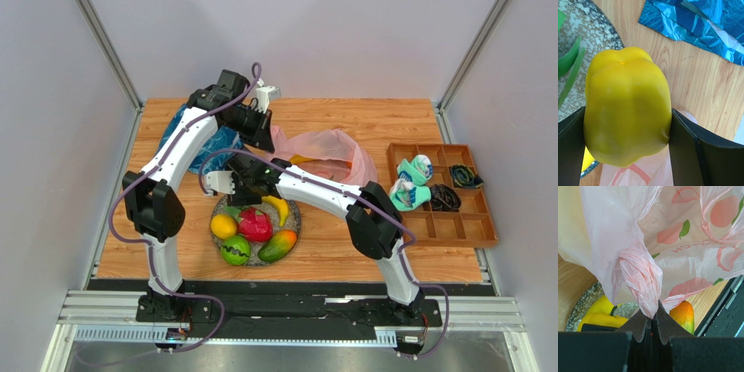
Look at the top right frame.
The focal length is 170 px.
- length of the yellow pepper-shaped fruit at pixel (626, 104): 3.6 inches
- required jaw opening for the yellow pepper-shaped fruit at pixel (626, 104): 2.4 inches
- the speckled plate at pixel (593, 25) distance from viewpoint: 7.0 inches
